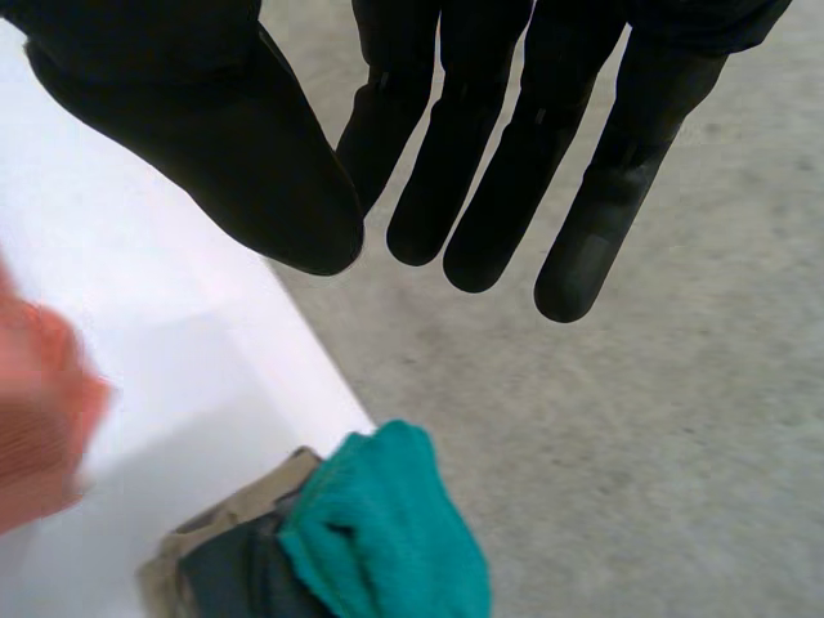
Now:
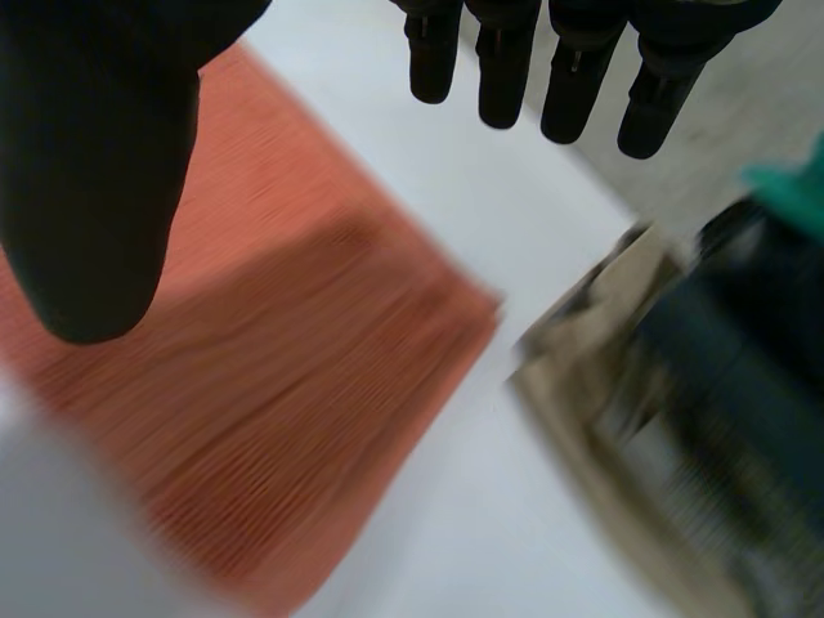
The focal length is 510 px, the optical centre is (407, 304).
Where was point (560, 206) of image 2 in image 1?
[283, 406]
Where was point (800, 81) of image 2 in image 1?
[468, 344]
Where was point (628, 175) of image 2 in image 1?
[363, 377]
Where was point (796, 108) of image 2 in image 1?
[466, 360]
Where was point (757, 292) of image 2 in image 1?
[257, 546]
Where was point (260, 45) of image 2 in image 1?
[38, 285]
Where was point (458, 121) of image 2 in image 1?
[212, 334]
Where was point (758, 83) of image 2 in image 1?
[446, 337]
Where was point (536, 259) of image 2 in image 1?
[227, 460]
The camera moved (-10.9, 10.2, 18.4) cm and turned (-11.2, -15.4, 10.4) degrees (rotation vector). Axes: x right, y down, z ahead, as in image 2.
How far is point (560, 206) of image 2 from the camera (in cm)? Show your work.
Same point in image 1: (283, 406)
Lens distortion: small
With the camera's turn undone = (283, 406) rotated by (11.2, 15.4, -10.4) degrees = (434, 311)
Shift in x = 434 - 560 = -126 px
Pixels from centre = 434 - 407 = 27 px
Depth = (focal length * move right - pixels from centre * move ahead) / shift = (510 * (-10.9) - 27 * 18.4) / (-126) = (-5559 - 496.8) / (-126) = -6055.8 / (-126) = 48.1 cm
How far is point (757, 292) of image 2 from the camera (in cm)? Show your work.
Same point in image 1: (257, 546)
Lens distortion: small
With the camera's turn undone = (257, 546) rotated by (11.2, 15.4, -10.4) degrees = (436, 436)
Shift in x = 436 - 757 = -321 px
Pixels from centre = 436 - 407 = 29 px
Depth = (focal length * move right - pixels from centre * move ahead) / shift = (510 * (-10.9) - 29 * 18.4) / (-321) = (-5559 - 533.6) / (-321) = -6092.6 / (-321) = 19.0 cm
